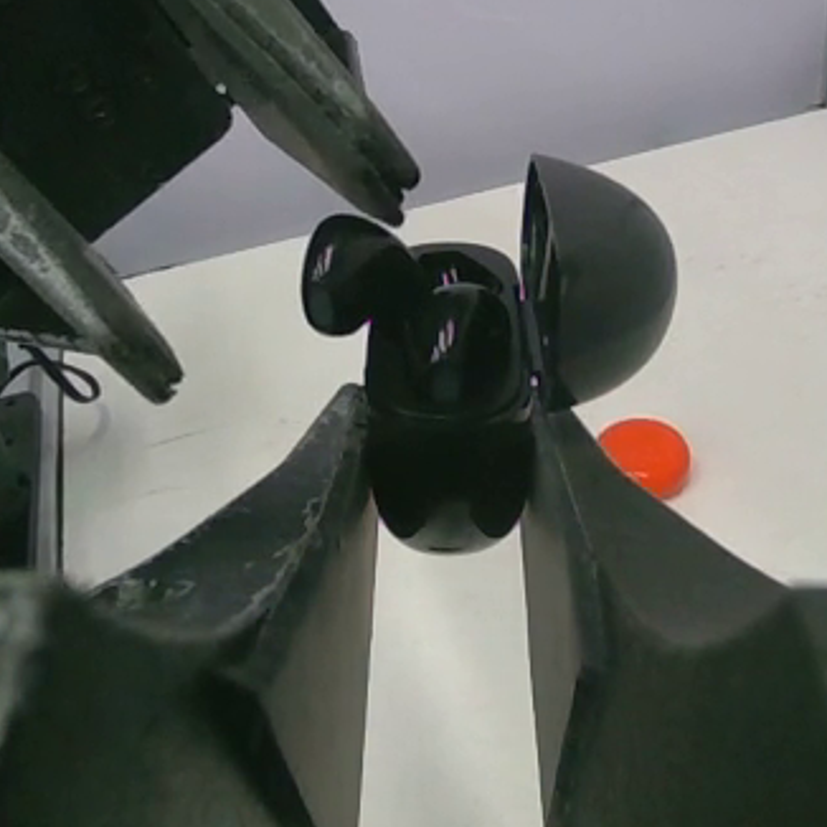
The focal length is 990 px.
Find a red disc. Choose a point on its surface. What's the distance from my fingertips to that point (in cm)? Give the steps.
Where the fingertips would meet: pixel (453, 408), depth ≈ 14.9 cm
Red disc: pixel (648, 447), depth ≈ 49.1 cm
Ahead = object depth - fingertip depth = 49.1 - 14.9 = 34.2 cm
Right of the fingertips ≈ 9.3 cm
Down from the fingertips ≈ 6.0 cm
Distance = sqrt(ahead^2 + right^2 + down^2) = sqrt(34.2^2 + 9.3^2 + 6.0^2) = 35.9 cm
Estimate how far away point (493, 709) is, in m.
0.40
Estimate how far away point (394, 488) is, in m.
0.12
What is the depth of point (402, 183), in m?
0.13
